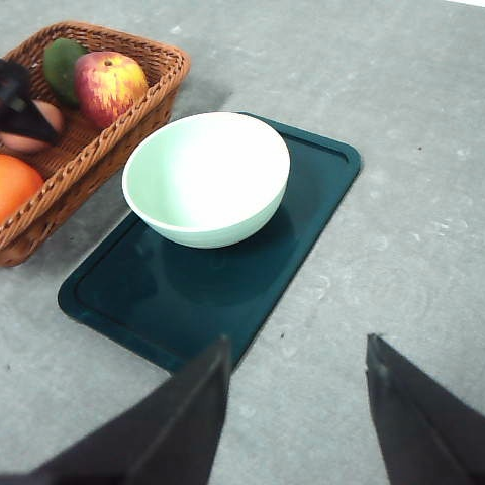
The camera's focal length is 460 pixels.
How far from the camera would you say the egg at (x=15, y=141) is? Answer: 16.8 in.
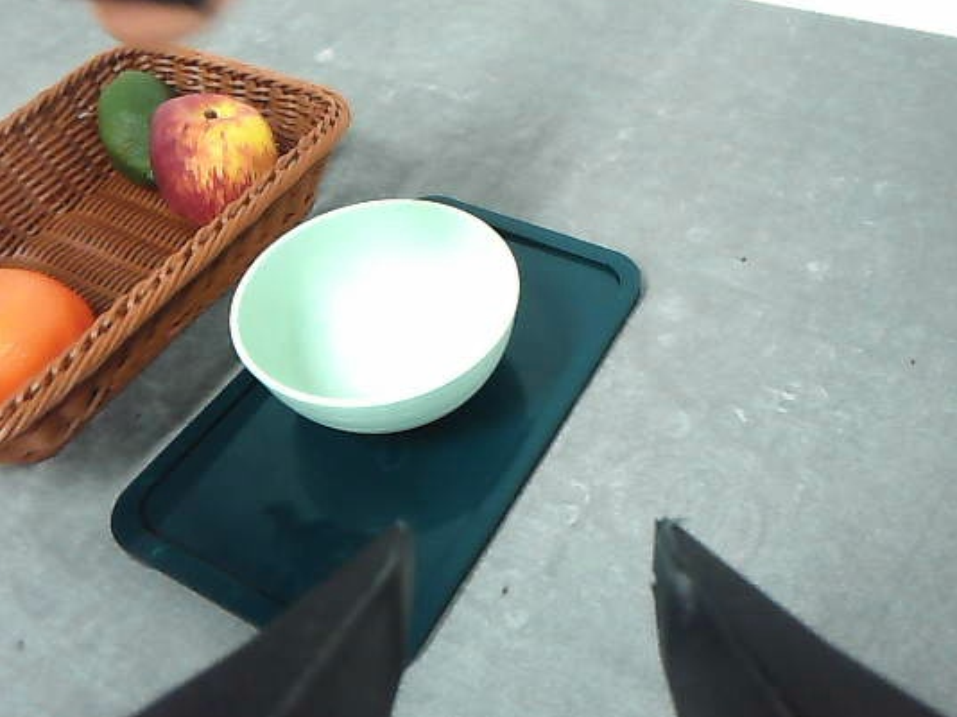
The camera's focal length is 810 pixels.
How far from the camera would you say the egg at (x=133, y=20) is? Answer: 8.7 in.
